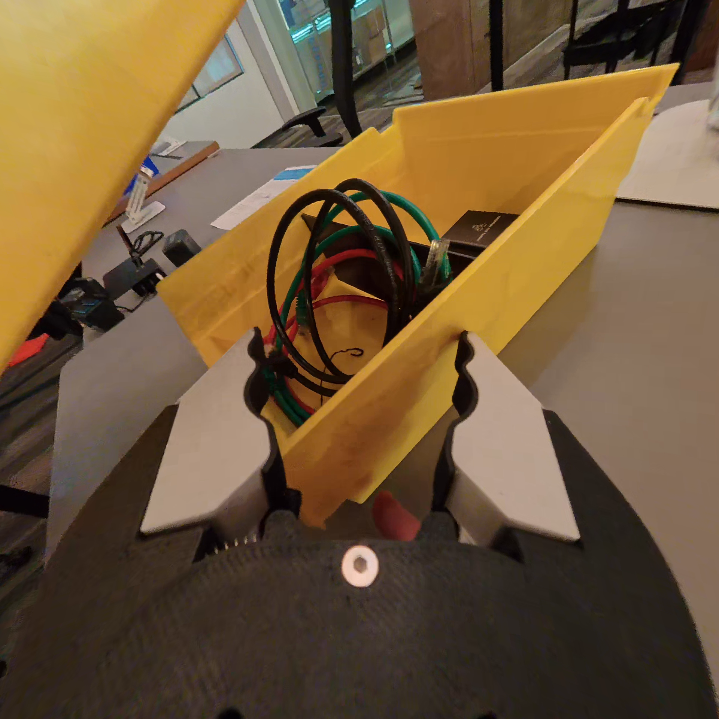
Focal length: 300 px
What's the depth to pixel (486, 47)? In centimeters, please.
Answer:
249.0 centimetres
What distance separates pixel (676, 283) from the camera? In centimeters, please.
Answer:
19.5 centimetres
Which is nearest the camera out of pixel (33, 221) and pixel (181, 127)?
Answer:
pixel (33, 221)
